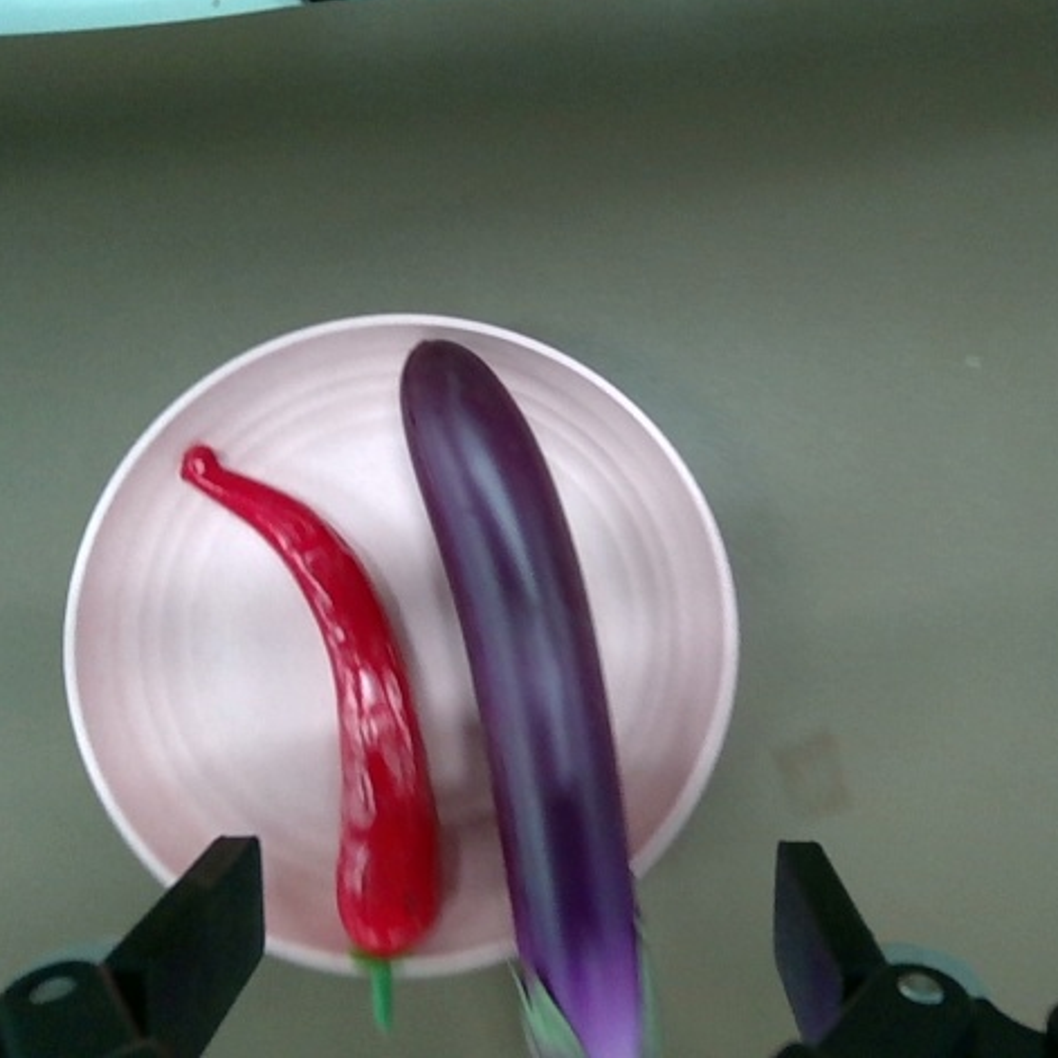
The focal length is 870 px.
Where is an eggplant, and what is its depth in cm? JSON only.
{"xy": [484, 475], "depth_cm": 23.3}
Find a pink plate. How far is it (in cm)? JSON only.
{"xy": [198, 675], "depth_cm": 27.2}
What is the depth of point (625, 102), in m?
0.295
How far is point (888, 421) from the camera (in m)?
0.307
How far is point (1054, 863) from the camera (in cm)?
31.7
